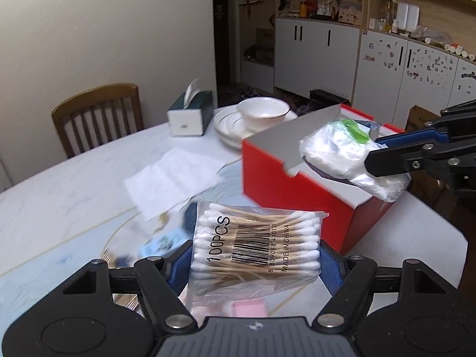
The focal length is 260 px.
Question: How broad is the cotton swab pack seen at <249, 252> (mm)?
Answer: 68 mm.

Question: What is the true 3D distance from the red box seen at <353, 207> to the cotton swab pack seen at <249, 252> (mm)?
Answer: 184 mm.

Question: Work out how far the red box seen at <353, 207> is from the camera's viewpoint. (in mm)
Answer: 278 mm.

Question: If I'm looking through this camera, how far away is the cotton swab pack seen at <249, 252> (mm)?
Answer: 133 mm.

